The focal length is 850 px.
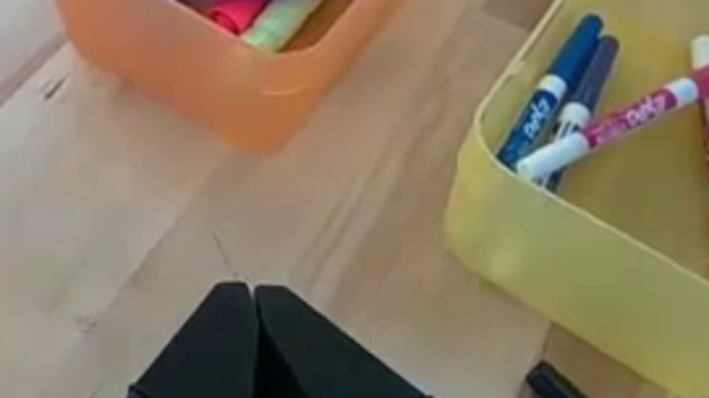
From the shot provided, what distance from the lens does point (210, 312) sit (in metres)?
0.095

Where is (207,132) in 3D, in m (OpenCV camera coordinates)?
(-0.060, -0.027, 0.340)

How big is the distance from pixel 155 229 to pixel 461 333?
4.60 inches

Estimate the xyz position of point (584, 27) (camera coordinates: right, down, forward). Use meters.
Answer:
(0.098, -0.075, 0.397)

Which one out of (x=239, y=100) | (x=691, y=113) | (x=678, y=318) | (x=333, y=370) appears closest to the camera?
(x=333, y=370)

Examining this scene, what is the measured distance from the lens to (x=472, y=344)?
0.314m

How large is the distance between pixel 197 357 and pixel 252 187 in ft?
0.827

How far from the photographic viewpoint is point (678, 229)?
0.361 m

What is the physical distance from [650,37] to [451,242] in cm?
15.8

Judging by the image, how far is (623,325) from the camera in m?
0.304

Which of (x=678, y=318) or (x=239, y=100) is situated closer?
(x=678, y=318)

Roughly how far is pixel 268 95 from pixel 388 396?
0.232 metres

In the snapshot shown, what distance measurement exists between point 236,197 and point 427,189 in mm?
76

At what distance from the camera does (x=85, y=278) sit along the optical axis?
294 mm

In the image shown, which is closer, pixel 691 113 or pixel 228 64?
pixel 228 64

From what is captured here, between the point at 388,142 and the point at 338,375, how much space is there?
0.280 metres

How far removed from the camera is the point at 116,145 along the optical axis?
328 mm

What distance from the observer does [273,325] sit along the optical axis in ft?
0.303

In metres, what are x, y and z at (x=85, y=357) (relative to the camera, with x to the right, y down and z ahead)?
(-0.092, 0.054, 0.279)

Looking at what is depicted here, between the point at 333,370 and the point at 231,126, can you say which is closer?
the point at 333,370

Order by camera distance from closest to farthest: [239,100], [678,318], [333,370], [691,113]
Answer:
[333,370] < [678,318] < [239,100] < [691,113]

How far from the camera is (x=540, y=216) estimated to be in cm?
28.2

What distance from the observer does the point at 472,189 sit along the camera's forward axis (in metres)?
0.295
